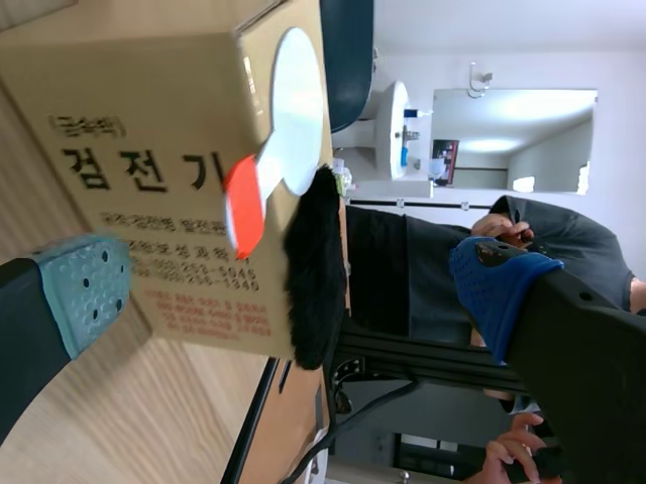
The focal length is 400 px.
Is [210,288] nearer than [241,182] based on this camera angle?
No

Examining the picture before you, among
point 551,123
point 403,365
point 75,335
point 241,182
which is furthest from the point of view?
point 551,123

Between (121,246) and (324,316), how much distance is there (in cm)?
12.2

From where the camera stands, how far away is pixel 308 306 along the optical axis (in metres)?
0.186

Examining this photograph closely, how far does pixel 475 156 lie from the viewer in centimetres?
267.1

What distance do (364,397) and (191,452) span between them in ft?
2.063

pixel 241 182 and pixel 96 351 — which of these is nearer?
pixel 241 182

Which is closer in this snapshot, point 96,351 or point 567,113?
point 96,351

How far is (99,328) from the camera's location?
0.325 feet

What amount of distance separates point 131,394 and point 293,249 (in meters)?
0.148

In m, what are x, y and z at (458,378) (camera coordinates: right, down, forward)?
(0.259, 0.278, 0.785)

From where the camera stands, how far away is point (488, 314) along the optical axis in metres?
0.099

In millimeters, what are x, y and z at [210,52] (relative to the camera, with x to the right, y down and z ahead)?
(-36, -57, 119)

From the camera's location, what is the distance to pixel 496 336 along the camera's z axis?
96 mm

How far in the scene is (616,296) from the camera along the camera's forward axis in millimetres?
887

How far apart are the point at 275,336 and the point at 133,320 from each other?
8.7 cm

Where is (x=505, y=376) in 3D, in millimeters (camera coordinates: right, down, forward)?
(340, 265, 756)

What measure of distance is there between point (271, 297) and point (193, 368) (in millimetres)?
150

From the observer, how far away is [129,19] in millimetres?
139

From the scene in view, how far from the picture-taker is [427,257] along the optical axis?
934 millimetres

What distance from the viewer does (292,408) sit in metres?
0.562

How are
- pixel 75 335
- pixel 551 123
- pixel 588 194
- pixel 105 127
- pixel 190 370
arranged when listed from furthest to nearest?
1. pixel 551 123
2. pixel 588 194
3. pixel 190 370
4. pixel 105 127
5. pixel 75 335

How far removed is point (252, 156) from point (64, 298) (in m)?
0.066
